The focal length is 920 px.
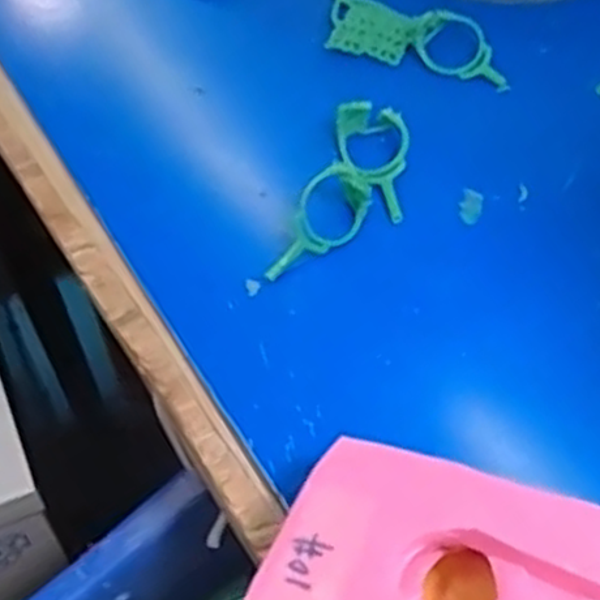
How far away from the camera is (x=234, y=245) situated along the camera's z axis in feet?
0.906

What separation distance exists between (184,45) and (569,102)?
0.134 meters

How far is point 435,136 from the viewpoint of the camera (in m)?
0.301

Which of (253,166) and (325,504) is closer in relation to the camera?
(325,504)

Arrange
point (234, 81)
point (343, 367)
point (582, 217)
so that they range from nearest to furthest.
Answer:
point (343, 367), point (582, 217), point (234, 81)

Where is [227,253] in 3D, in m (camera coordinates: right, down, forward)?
(-0.021, -0.014, 0.275)

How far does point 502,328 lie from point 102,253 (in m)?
0.119

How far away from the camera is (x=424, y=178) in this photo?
0.289m

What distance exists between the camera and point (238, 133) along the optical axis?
1.004 ft

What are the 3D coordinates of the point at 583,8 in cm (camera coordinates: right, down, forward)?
(10.6, -10.8, 34.2)

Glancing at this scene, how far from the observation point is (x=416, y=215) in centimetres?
28.1

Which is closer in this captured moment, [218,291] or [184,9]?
[218,291]

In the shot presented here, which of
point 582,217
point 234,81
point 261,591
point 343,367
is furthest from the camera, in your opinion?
point 234,81

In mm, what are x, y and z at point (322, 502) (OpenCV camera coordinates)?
(5, 43, 196)

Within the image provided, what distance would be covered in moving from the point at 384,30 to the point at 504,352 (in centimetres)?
13.5

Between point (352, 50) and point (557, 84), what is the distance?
0.236 feet

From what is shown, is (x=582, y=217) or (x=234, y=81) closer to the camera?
(x=582, y=217)

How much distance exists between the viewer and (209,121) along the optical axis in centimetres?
30.8

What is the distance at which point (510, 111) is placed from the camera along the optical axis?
31.1 centimetres

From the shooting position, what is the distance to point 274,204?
0.936 feet

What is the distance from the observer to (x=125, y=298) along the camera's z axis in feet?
0.869

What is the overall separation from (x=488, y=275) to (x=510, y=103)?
2.96 inches

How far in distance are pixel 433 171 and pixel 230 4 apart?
0.354ft
